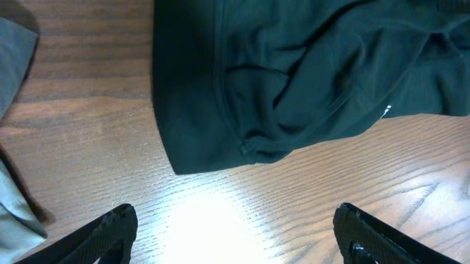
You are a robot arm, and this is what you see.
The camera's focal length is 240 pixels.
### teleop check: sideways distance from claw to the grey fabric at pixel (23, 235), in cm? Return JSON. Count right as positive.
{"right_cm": -14.2}

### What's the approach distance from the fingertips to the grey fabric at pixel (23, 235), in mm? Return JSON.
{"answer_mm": 41}

